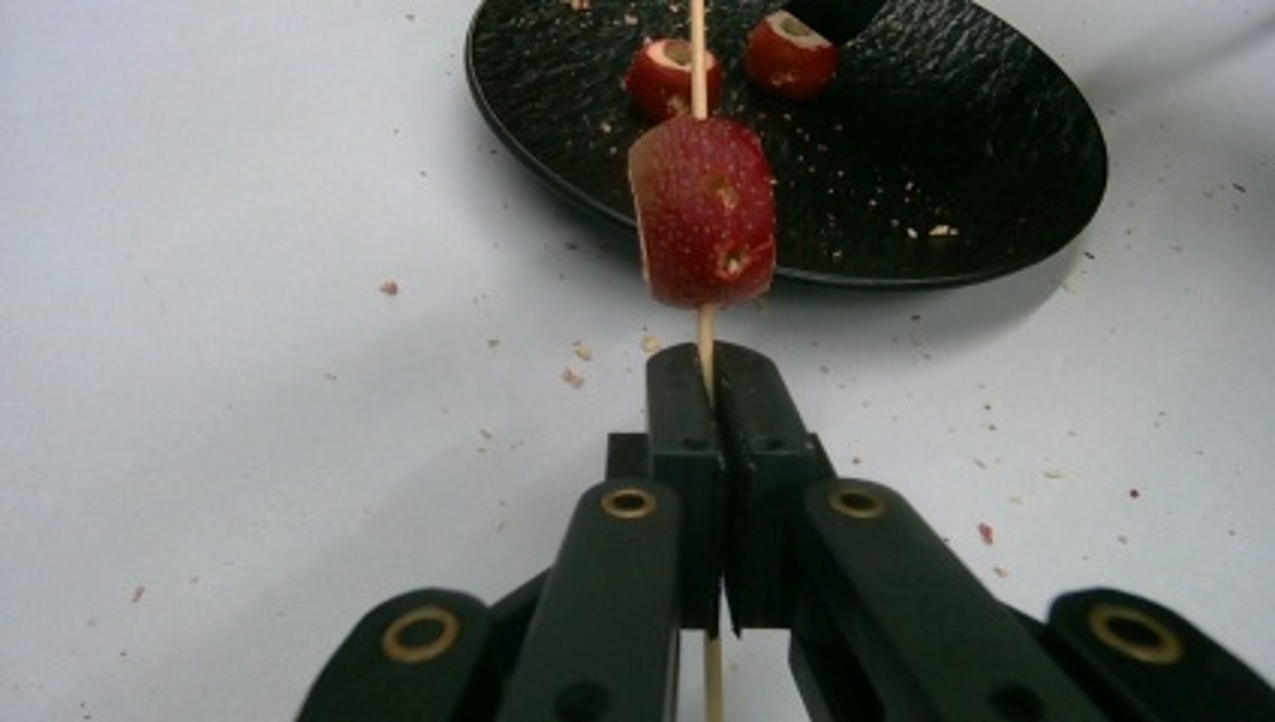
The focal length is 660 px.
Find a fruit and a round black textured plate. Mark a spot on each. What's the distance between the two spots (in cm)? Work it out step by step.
Fruit: at (696, 157), depth ~ 8.1 cm
Round black textured plate: at (939, 157), depth ~ 21.3 cm
Offset across the image ~ 10.0 cm
Depth offset = 21.3 - 8.1 = 13.2 cm
Total distance = sqrt(offset across the image**2 + depth offset**2) = sqrt(10.0**2 + 13.2**2) = 16.6 cm
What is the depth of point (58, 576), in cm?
12.0
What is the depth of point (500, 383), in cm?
15.5
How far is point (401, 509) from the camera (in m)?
0.13
